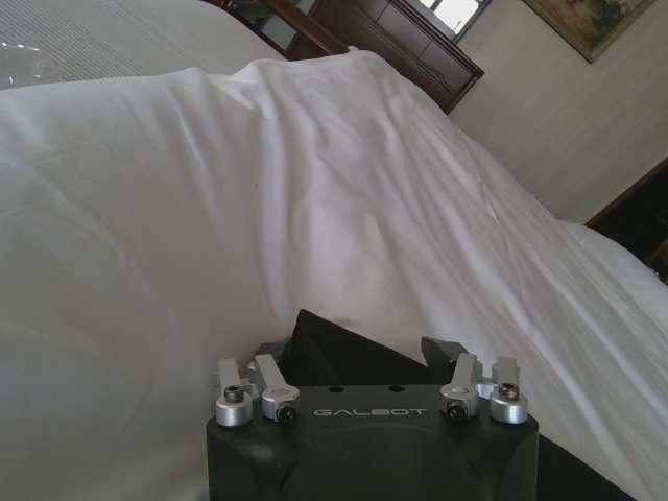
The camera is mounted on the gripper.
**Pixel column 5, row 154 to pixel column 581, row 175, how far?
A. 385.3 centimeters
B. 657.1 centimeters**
A. 385.3 centimeters

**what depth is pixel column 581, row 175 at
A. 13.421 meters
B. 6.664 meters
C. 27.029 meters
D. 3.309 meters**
D. 3.309 meters

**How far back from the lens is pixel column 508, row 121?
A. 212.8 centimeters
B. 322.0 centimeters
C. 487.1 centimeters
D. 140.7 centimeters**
B. 322.0 centimeters

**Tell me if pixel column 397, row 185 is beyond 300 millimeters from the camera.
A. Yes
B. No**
A. Yes

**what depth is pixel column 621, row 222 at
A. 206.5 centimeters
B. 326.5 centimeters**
B. 326.5 centimeters

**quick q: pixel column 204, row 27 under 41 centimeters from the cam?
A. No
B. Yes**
A. No

